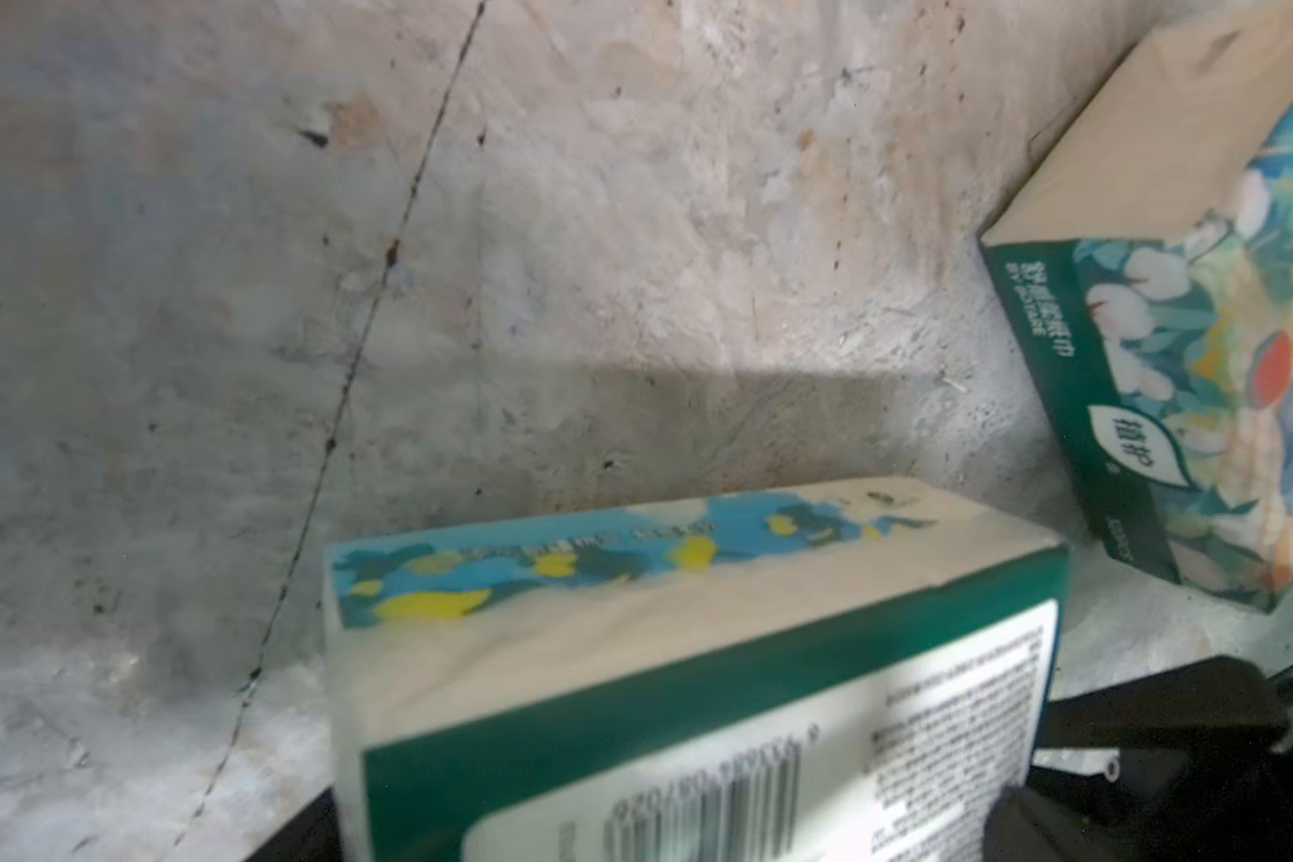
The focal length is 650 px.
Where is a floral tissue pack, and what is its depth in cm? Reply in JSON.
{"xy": [1191, 255], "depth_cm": 13.9}
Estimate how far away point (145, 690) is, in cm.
10.9
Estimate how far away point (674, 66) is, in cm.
12.8
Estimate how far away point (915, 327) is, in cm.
17.6
